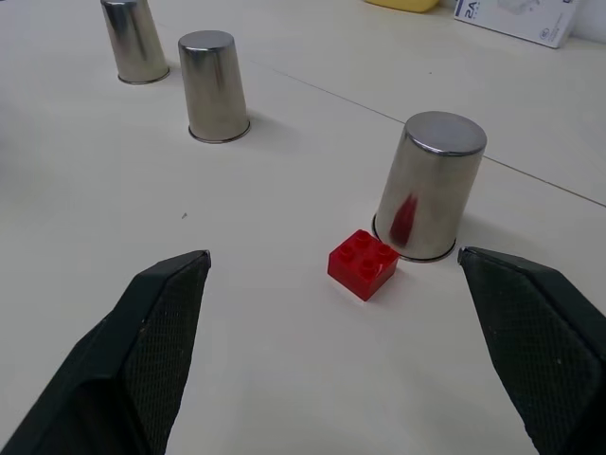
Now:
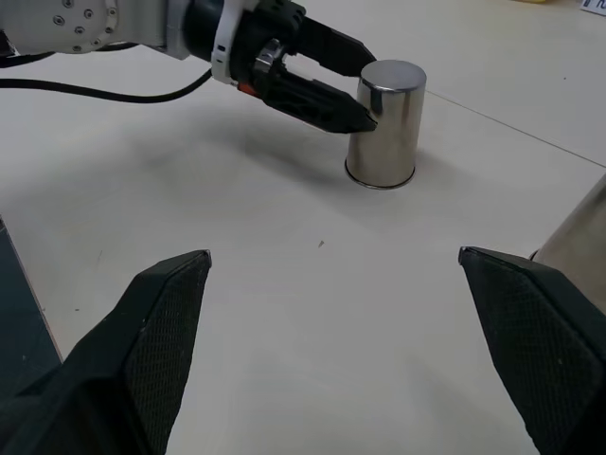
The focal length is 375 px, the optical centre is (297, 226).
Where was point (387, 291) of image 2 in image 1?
[245, 247]
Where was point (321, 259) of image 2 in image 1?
[188, 225]
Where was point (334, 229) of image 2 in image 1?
[205, 199]
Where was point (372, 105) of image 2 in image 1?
moved
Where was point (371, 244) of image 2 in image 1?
[238, 209]
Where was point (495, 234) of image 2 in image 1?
[352, 195]
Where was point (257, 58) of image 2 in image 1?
moved
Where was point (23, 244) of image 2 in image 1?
out of view
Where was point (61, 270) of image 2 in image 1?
out of view
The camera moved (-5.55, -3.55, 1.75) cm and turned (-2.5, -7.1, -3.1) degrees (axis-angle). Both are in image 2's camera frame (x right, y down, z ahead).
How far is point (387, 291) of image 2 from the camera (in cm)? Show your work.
Match in image 1: (245, 247)
Lens distortion: small
Corrected for the turn = (245, 247) rotated by (2.5, 7.1, 3.1) degrees = (291, 229)
Shift in x = 291 − 387 = -96 px
Pixels from centre = 291 − 297 = -6 px
Depth = (focal length × move right − pixels from centre × move ahead) / shift = (375 × (-5.55) − (-6) × 1.75) / (-96) = (-2081.25 − (-10.5)) / (-96) = -2070.75 / (-96) = 21.6 cm
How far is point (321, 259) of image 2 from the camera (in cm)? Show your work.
Match in image 1: (188, 225)
Lens distortion: small
Corrected for the turn = (188, 225) rotated by (2.5, 7.1, 3.1) degrees = (237, 204)
Shift in x = 237 − 321 = -84 px
Pixels from centre = 237 − 297 = -60 px
Depth = (focal length × move right − pixels from centre × move ahead) / shift = (375 × (-5.55) − (-60) × 1.75) / (-84) = (-2081.25 − (-105)) / (-84) = -1976.25 / (-84) = 23.5 cm
